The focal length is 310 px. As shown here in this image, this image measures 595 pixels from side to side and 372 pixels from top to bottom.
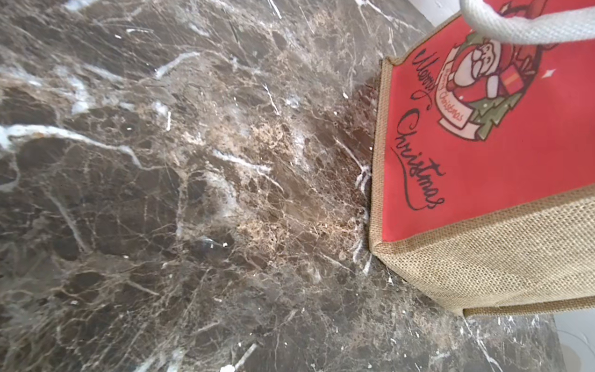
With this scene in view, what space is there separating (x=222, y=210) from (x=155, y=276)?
0.188ft

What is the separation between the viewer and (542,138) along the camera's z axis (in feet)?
0.757

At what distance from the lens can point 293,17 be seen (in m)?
0.316

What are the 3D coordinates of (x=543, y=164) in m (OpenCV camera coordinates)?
(0.162, -0.011, 0.224)

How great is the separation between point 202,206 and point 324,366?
13.7 centimetres

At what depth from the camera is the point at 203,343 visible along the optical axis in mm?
166

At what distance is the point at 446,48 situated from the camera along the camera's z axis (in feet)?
1.088

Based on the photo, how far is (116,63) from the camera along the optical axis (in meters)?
0.185

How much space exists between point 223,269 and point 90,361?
80 mm

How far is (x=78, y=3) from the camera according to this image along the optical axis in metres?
0.181

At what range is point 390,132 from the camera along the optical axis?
0.350 m

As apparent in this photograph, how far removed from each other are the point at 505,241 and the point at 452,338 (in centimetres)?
16.2

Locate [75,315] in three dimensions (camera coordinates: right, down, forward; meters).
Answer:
(-0.103, 0.056, 0.132)

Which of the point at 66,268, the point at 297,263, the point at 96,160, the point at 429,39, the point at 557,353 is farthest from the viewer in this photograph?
the point at 557,353

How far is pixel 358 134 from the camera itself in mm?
332

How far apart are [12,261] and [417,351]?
0.312 metres

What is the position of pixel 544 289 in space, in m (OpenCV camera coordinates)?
(0.201, 0.081, 0.266)

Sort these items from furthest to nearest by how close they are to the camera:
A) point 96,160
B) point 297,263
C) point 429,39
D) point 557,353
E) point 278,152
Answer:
point 557,353 → point 429,39 → point 278,152 → point 297,263 → point 96,160

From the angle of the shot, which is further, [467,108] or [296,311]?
[467,108]

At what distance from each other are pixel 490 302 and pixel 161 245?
303mm

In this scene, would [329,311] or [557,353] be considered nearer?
[329,311]

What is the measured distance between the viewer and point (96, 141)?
0.163m

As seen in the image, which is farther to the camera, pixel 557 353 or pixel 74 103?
pixel 557 353
